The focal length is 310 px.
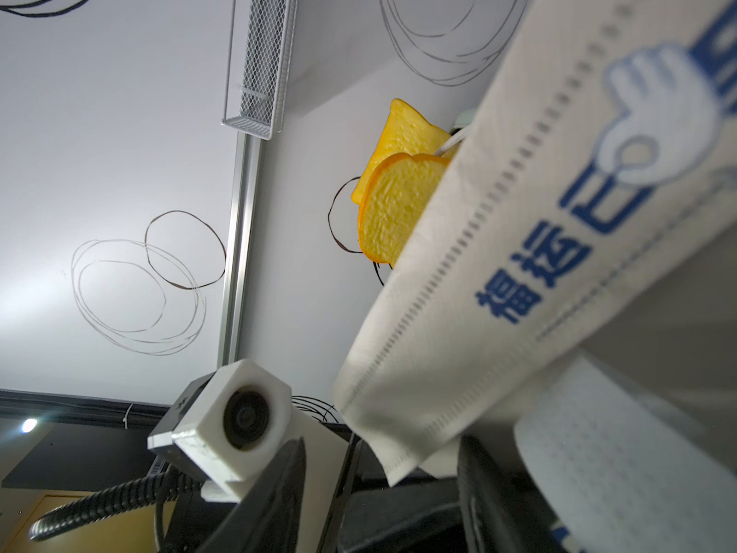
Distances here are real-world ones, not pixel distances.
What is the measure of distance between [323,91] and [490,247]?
42.9 cm

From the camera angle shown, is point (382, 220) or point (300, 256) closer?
point (382, 220)

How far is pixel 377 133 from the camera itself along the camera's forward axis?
439 mm

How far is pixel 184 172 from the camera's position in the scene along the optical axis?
438 mm

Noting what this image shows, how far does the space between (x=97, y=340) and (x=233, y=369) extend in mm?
584

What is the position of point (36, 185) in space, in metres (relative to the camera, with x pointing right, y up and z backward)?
(-0.442, 0.114, -0.430)

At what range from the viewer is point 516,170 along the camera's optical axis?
0.05m

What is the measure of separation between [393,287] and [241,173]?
41.1 cm

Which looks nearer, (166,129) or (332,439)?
(332,439)

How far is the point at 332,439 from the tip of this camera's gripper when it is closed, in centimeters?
7.4

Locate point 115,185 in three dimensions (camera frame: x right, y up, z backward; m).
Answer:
(-0.346, 0.117, -0.439)

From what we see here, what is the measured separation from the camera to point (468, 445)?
0.282ft

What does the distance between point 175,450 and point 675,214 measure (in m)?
0.15

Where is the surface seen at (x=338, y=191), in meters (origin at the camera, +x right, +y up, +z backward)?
(-0.044, 0.120, -0.469)

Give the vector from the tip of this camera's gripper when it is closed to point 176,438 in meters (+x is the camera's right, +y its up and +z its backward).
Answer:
(-0.073, -0.003, -0.018)

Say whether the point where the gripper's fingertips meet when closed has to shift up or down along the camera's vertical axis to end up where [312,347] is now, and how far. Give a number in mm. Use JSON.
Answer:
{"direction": "down", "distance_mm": 73}

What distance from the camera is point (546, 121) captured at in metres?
0.04

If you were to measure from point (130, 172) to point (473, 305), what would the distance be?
523mm

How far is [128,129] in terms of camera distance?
0.41 m

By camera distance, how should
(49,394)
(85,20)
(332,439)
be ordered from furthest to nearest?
(49,394)
(85,20)
(332,439)

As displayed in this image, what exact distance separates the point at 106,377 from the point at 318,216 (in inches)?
18.74

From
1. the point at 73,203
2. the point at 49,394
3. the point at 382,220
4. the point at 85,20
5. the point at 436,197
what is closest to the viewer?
the point at 436,197

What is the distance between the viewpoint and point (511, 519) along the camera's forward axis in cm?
6.1

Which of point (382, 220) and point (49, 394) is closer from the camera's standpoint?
point (382, 220)

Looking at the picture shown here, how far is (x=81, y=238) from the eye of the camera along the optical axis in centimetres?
46.6

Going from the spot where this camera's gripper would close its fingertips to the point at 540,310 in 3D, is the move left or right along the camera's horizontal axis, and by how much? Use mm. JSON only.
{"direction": "right", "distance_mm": 27}

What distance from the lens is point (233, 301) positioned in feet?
1.67
